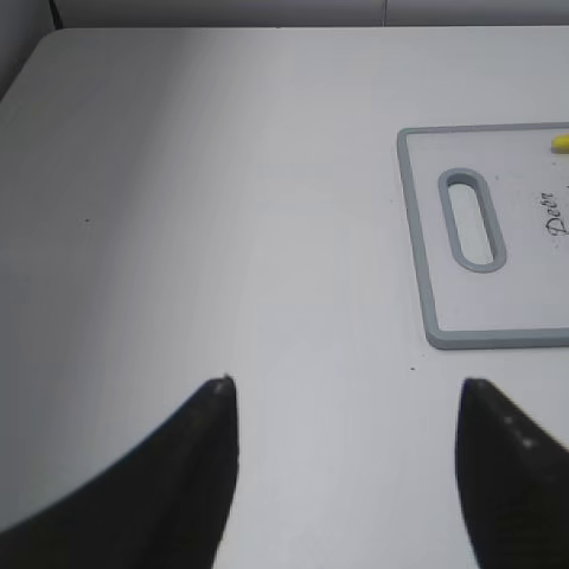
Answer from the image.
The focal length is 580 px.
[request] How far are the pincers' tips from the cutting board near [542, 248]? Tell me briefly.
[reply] 35.5 centimetres in a straight line.
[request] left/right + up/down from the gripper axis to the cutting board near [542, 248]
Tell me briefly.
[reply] Shift 15.0 centimetres right and 6.7 centimetres down.
